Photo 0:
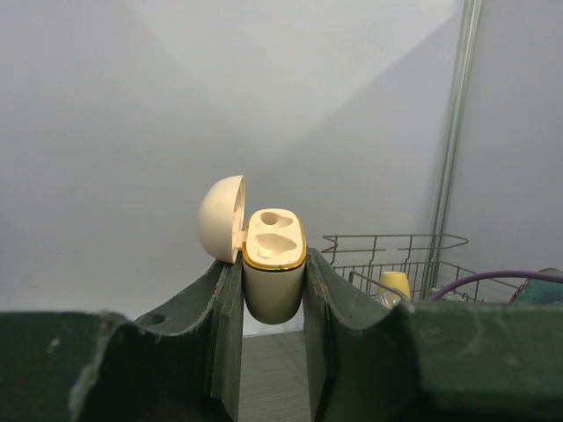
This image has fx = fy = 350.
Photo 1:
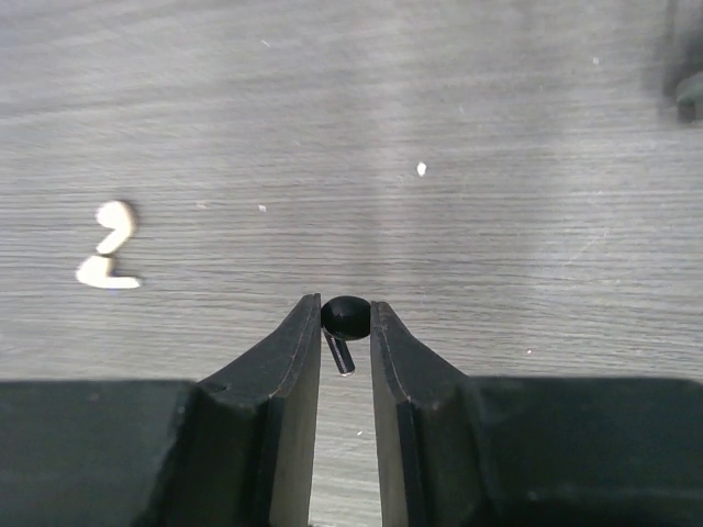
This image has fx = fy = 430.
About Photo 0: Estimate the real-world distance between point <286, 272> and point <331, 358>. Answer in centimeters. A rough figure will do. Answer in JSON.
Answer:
{"value_cm": 5}
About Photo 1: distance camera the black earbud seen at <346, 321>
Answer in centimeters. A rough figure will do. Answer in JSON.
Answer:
{"value_cm": 14}
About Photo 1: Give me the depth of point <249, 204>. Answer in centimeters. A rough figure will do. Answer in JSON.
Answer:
{"value_cm": 22}
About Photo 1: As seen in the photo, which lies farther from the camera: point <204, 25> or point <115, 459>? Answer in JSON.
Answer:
{"value": "point <204, 25>"}
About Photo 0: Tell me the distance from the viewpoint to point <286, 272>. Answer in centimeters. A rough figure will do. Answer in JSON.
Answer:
{"value_cm": 11}
